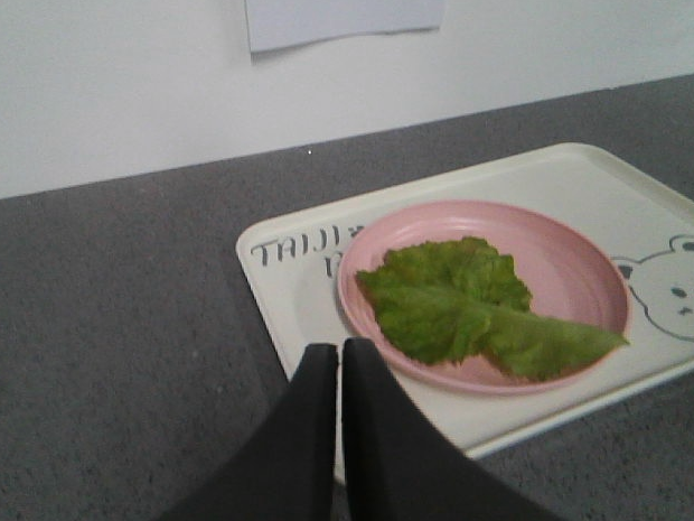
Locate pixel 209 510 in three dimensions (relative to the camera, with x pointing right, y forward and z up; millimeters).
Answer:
(-15, 61, -27)

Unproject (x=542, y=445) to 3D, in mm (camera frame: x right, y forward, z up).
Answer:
(110, 319, -104)

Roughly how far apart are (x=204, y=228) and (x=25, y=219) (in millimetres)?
179

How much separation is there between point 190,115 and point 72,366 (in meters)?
0.292

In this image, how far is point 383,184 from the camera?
1.820 ft

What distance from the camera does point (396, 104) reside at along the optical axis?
63.0 cm

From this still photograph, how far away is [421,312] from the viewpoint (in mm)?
372

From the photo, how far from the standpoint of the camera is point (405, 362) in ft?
1.147

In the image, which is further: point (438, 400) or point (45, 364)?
point (45, 364)

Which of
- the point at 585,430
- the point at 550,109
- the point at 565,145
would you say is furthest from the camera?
the point at 550,109

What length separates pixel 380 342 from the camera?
0.367m

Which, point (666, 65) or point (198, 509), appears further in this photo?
point (666, 65)

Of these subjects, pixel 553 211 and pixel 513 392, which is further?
pixel 553 211

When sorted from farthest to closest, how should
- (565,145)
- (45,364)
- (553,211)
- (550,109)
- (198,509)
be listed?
(550,109) → (565,145) → (553,211) → (45,364) → (198,509)

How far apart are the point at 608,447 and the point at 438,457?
28.9cm

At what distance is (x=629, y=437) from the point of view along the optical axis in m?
0.322

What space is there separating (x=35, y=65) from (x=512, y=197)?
45.5cm

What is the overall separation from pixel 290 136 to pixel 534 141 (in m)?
0.272

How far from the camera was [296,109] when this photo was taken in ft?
1.954

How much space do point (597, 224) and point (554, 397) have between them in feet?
0.664

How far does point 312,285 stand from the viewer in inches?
16.99

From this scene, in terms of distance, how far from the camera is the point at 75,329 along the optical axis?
406 millimetres

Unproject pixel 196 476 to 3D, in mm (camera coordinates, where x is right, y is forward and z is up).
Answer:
(-85, 313, -121)
